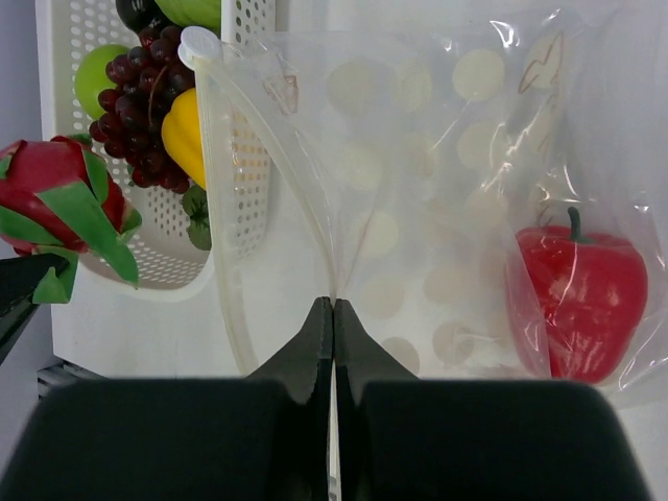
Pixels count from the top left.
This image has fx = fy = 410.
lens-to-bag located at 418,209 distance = 32.3 cm
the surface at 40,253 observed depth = 27.0 cm
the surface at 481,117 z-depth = 29.3 cm
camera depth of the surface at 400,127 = 32.3 cm
